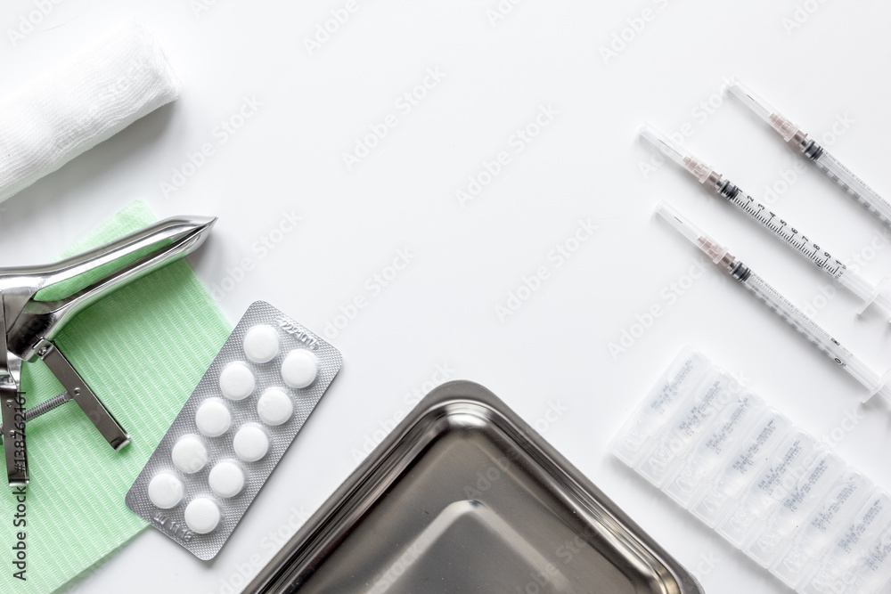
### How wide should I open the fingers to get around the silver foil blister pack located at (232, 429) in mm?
42 millimetres

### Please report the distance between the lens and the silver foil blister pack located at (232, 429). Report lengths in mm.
320 millimetres

